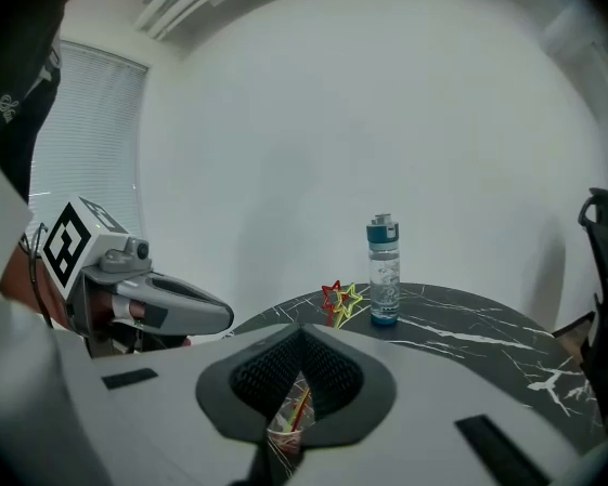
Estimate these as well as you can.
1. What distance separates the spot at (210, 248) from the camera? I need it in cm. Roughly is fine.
82 cm.
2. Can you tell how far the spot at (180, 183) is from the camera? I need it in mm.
814 mm.
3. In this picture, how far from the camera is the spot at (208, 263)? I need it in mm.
848 mm.
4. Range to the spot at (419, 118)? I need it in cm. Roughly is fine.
48 cm.
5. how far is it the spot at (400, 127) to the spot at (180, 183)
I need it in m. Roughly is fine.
1.16 m.
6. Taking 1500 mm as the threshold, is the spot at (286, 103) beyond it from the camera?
No.
